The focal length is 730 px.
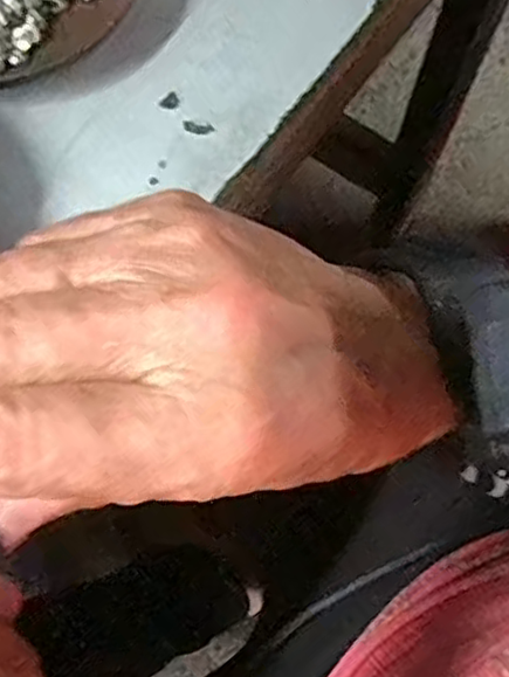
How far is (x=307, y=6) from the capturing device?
308mm

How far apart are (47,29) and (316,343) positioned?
0.677ft

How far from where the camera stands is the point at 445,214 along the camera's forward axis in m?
1.057

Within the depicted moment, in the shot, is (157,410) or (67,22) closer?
(157,410)

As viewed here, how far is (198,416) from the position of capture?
0.125m

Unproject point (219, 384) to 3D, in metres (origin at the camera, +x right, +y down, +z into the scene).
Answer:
(-0.006, 0.008, 0.127)

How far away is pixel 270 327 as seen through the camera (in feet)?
0.442

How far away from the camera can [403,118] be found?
30.33 inches

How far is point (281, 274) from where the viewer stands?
155 mm

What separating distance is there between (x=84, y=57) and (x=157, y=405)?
0.210 meters

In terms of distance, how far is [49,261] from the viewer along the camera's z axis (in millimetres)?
147

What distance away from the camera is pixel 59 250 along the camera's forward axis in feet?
0.485

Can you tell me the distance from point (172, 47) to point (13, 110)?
0.068 meters

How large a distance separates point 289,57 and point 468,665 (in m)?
0.235

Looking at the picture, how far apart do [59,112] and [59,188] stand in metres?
0.032

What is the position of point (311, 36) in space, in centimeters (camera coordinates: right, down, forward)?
(2.2, -11.7, 30.3)

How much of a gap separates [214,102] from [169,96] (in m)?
0.018

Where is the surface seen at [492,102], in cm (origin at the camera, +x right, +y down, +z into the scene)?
(34.4, -33.8, 112.0)

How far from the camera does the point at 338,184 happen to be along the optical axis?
0.789 m
